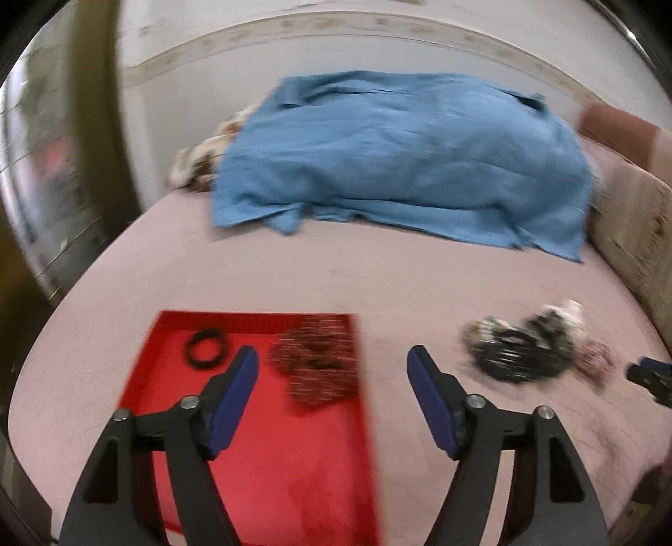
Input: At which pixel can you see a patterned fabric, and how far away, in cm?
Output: (197,159), 56.5 cm
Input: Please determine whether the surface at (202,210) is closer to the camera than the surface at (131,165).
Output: Yes
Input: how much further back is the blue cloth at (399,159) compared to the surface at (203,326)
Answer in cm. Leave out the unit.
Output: 19.1
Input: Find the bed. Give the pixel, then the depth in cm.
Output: (378,276), 38.5 cm
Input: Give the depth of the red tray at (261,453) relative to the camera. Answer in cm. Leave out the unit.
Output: 18.3
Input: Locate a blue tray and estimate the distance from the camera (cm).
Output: Not in the image
